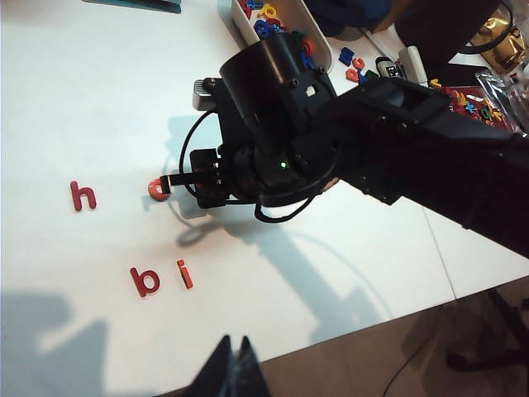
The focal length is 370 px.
Question: How far in front of the tool tip does the red letter located at (x=144, y=289) sit along the gripper's axis, ignoring sideways offset in inches?
Answer: Approx. 9.0 inches.

Question: Give the horizontal offset in the image from the fingertips to the red letter located at (x=144, y=289). In inches, please.
Answer: Left 4.9 inches.

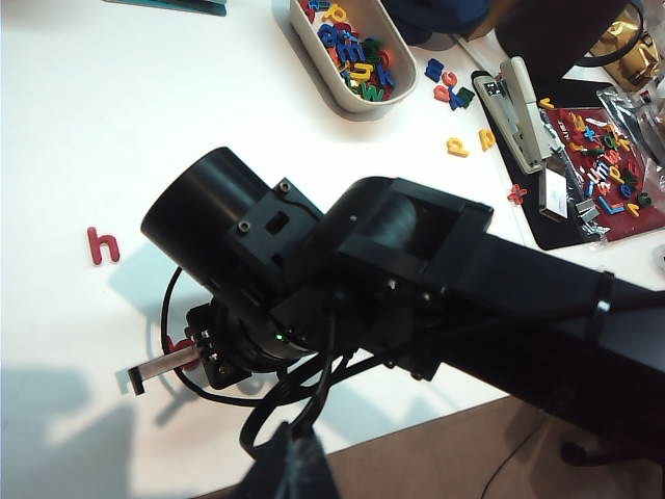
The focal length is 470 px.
Question: How far in front of the tool tip does the red letter sit along the gripper's axis, ignoring sideways offset in inches?
Answer: Approx. 11.3 inches.

Question: Give the horizontal offset in the image from the fingertips to the red letter. In inches, please.
Answer: Left 7.5 inches.

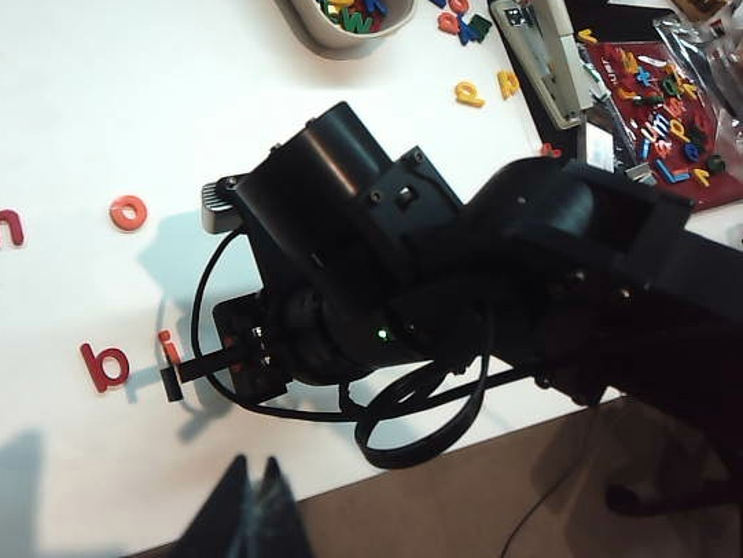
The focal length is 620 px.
Question: How far in front of the tool tip does the red letter located at (x=94, y=362) sit along the gripper's axis, ignoring sideways offset in inches?
Answer: Approx. 9.3 inches.

Question: Give the horizontal offset in the image from the fingertips to the red letter located at (x=94, y=362). In inches, please.
Answer: Left 5.2 inches.

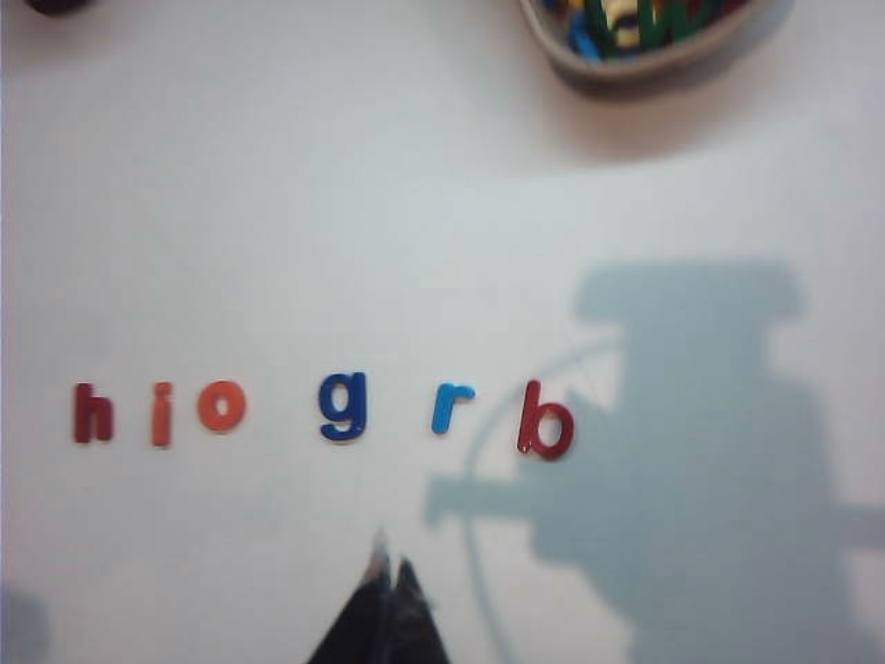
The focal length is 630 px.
Question: How far in front of the tool tip does the red letter located at (x=533, y=411) sit along the gripper's axis, ignoring sideways offset in inches?
Answer: Approx. 6.1 inches.

Question: Give the horizontal offset in the image from the fingertips to the beige bowl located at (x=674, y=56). In inches, please.
Answer: Right 3.6 inches.

